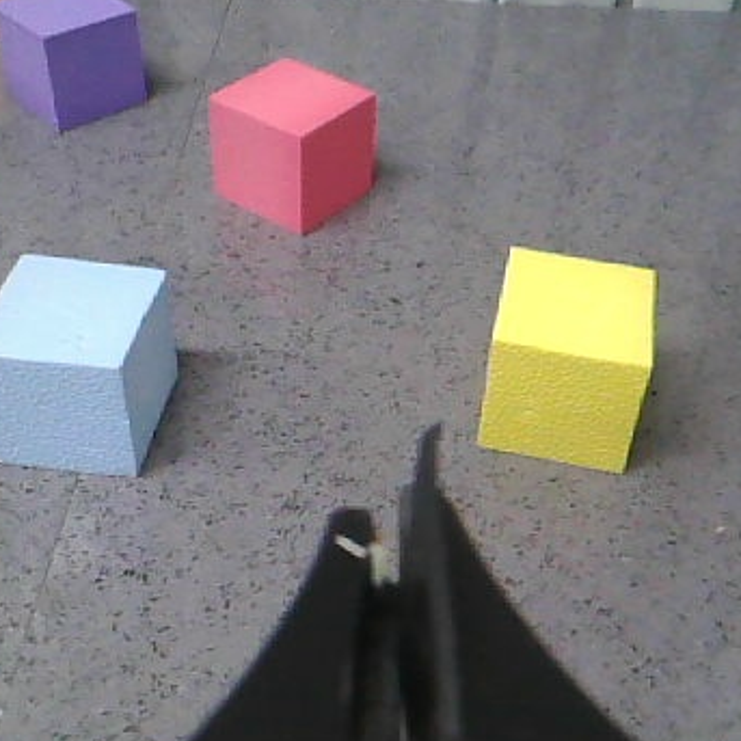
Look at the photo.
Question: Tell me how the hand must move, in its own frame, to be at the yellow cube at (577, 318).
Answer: 73 mm right, 82 mm down, 284 mm forward.

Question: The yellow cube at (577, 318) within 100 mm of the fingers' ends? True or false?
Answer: False.

